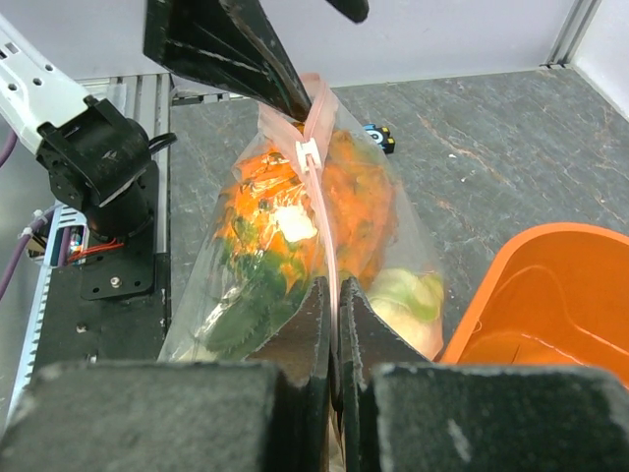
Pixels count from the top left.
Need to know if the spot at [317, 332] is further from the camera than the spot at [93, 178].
No.
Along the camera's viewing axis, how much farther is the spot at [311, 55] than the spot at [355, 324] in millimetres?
619mm.
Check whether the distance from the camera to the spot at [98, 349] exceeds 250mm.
Yes.
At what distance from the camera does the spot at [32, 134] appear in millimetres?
366mm.
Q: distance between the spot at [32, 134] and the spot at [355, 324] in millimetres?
376mm.
